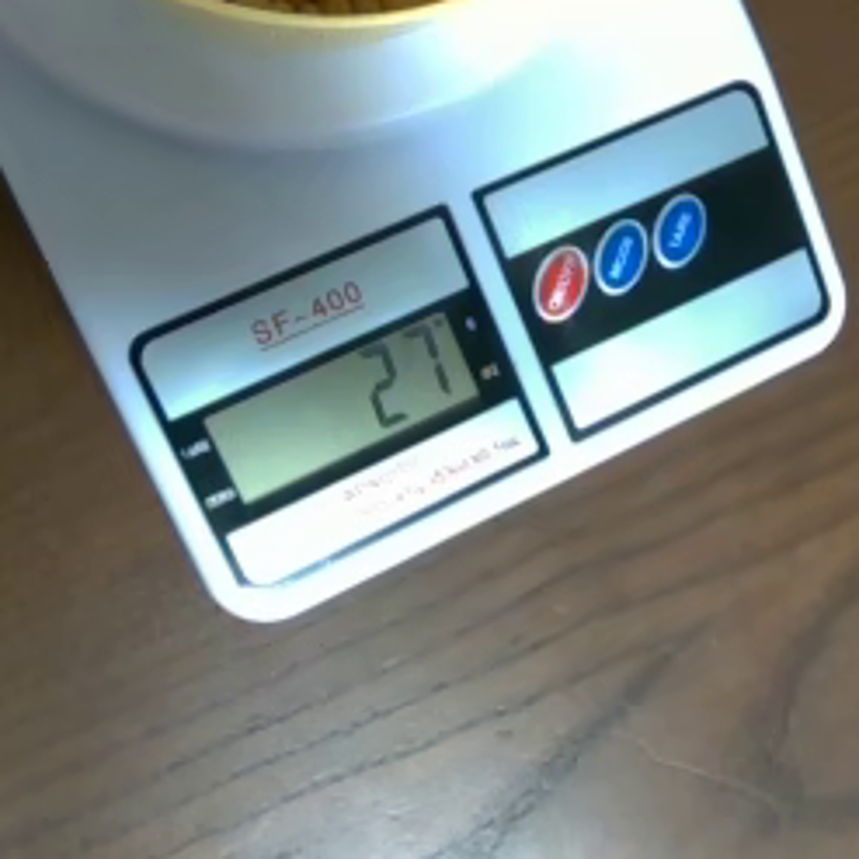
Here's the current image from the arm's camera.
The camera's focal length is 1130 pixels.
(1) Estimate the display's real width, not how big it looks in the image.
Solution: The true width of the display is 1.9 cm.
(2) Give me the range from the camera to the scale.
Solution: The scale has a depth from the camera of 22.3 cm.
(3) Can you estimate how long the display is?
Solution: A ruler laid along the display would read about 5.0 cm.
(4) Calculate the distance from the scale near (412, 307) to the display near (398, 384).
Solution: The vector from the scale near (412, 307) to the display near (398, 384) has a length of 1.5 cm.
